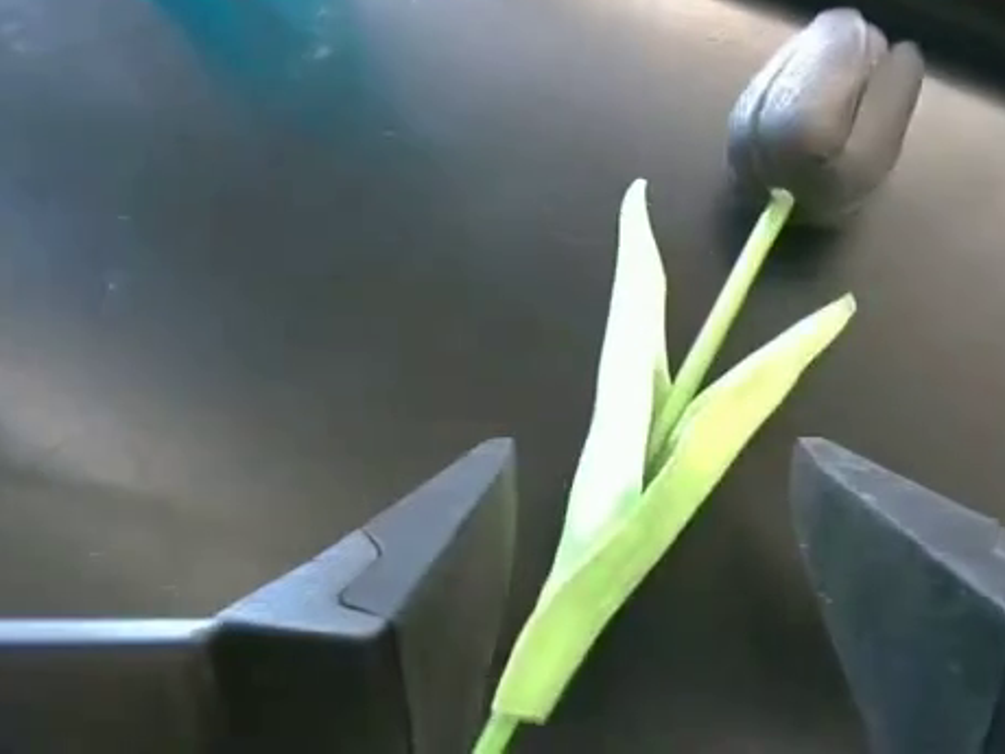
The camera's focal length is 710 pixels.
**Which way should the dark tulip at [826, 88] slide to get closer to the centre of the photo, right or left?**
Left.

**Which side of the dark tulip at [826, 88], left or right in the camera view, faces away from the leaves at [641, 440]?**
Right.

